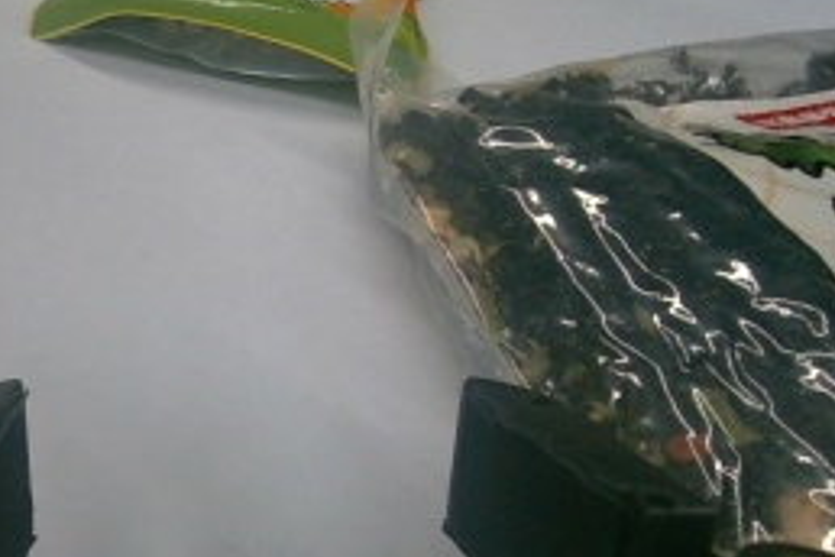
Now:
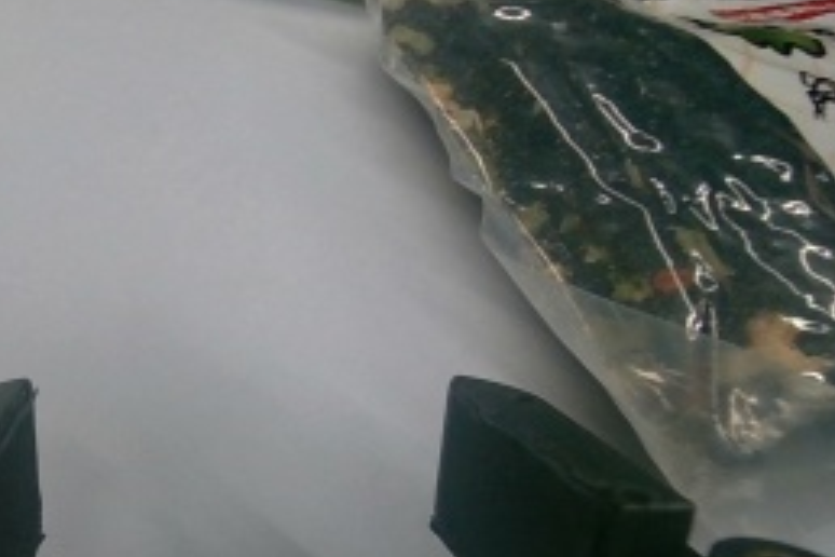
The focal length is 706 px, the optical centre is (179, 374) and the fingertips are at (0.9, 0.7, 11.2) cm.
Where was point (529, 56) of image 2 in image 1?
[530, 182]
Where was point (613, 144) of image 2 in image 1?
[619, 287]
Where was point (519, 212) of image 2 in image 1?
[517, 358]
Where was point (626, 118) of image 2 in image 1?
[636, 255]
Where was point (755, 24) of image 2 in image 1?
[784, 133]
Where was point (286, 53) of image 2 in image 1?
[285, 163]
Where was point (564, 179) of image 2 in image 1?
[568, 322]
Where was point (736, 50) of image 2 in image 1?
[757, 174]
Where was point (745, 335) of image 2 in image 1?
[773, 516]
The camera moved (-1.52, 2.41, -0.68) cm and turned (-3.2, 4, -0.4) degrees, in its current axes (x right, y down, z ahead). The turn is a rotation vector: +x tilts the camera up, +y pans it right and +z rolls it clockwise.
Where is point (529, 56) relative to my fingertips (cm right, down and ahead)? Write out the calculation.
Same point in image 1: (530, 182)
Lens distortion: small
Corrected for the turn = (530, 182) rotated by (3.2, -4, 0.4) degrees = (477, 148)
Disparity in y = 148 - 56 = 92 px
Pixels from centre = 148 - 374 = -226 px
Depth = (focal length * move down - pixels from centre * move ahead) / disparity = (706 * 2.41 - (-226) * (-0.68)) / 92 = (1701.46 - 153.68) / 92 = 1547.78 / 92 = 16.8 cm
Right of the camera ~ 8.4 cm
Down from the camera ~ -7.7 cm
From the fingertips = (right, down, depth) - fingertips = (8.4, -7.7, 16.8) - (0.9, 0.7, 11.2) = (7.5, -8.4, 5.6) cm
Is that point where the fingertips would close? no
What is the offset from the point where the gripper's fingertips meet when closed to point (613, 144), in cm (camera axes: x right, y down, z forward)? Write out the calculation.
Same point in image 1: (619, 287)
Lens distortion: small
Corrected for the turn = (619, 287) rotated by (3.2, -4, 0.4) degrees = (557, 254)
Disparity in y = 254 - 144 = 110 px
Pixels from centre = 254 - 374 = -120 px
Depth = (focal length * move down - pixels from centre * move ahead) / disparity = (706 * 2.41 - (-120) * (-0.68)) / 110 = (1701.46 - 81.6) / 110 = 1619.86 / 110 = 14.7 cm
Right of the camera = (x - centre x) * depth / focal length = (613 - 179) * 14.7 / 706 = 9.0 cm
Down from the camera = (y - centre y) * depth / focal length = (144 - 374) * 14.7 / 706 = -4.8 cm
From the fingertips = (right, down, depth) - fingertips = (9.0, -4.8, 14.7) - (0.9, 0.7, 11.2) = (8.1, -5.5, 3.5) cm
Is that point where the fingertips would close? no
